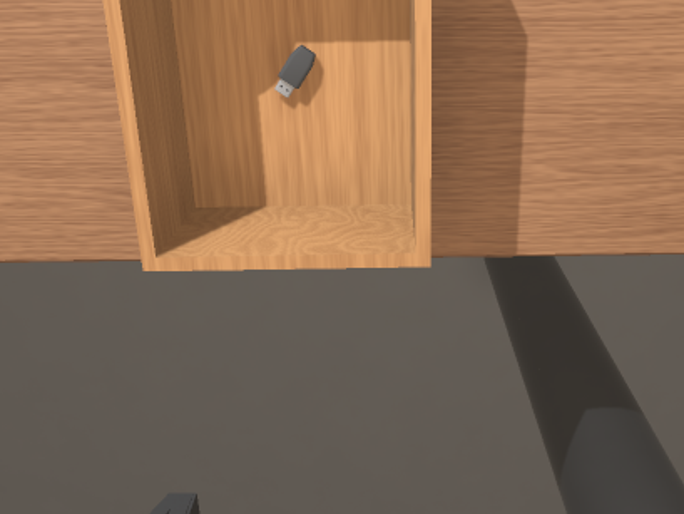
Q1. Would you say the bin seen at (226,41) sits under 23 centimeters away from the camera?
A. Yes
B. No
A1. B.

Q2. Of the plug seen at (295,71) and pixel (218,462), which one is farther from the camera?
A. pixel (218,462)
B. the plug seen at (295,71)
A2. A.

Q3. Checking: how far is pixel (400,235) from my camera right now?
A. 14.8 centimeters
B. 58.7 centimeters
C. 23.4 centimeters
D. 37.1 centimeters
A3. D.

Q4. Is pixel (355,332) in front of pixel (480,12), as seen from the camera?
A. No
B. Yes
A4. A.

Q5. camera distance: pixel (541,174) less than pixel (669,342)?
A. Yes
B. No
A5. A.

